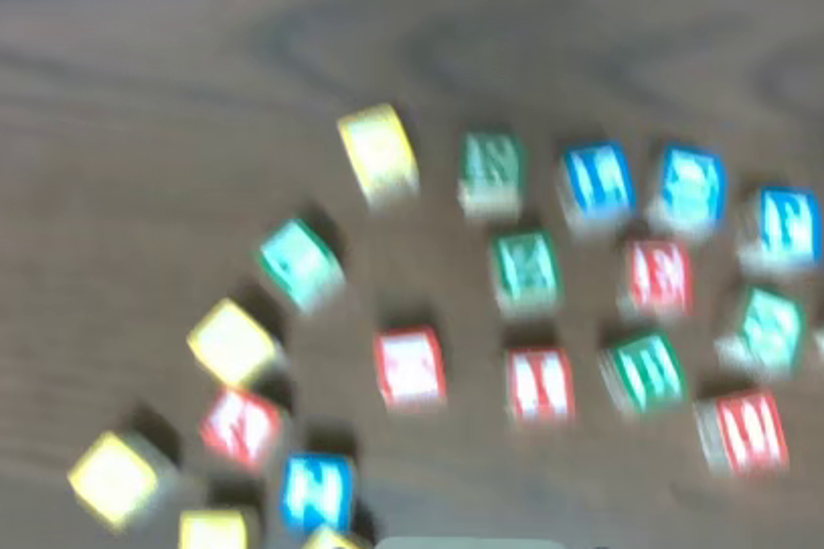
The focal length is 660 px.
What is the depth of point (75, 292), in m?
0.35
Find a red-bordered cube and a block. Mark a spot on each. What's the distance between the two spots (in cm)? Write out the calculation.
Red-bordered cube: pixel (541, 394), depth: about 32.6 cm
Block: pixel (235, 347), depth: about 32.2 cm
Offset across the image: about 15.2 cm
Depth offset = 32.6 - 32.2 = 0.4 cm
Total distance = sqrt(offset across the image^2 + depth offset^2) = sqrt(15.2^2 + 0.4^2) = 15.2 cm
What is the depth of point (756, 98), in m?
0.38
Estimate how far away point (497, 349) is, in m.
0.36
